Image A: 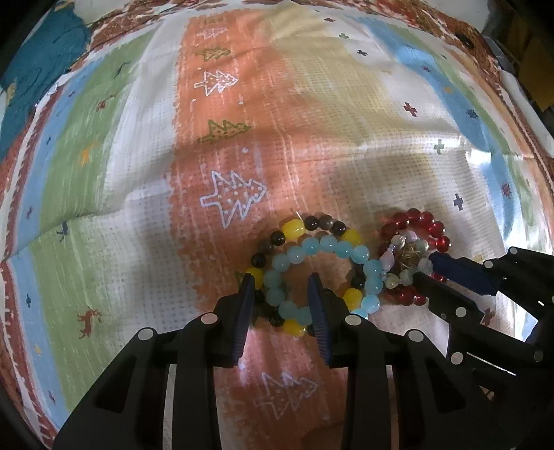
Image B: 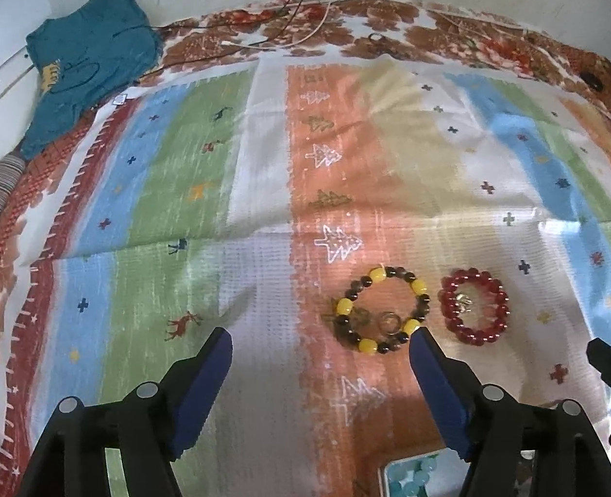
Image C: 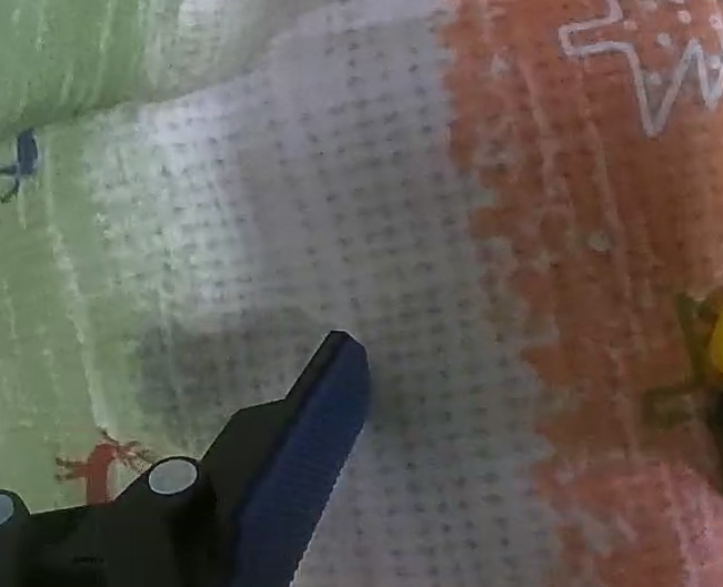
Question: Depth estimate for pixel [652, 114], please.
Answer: 10.6 cm

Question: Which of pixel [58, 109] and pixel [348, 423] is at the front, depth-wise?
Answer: pixel [348, 423]

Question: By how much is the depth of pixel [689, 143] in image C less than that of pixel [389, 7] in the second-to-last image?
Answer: 48.3 cm

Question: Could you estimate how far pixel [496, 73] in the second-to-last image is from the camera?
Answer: 49.3 cm

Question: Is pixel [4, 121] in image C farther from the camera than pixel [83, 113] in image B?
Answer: no

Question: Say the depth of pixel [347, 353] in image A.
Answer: 6.3 cm

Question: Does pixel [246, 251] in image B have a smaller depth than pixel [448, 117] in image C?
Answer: no

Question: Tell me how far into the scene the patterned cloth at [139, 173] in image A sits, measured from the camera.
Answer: 13.0 cm

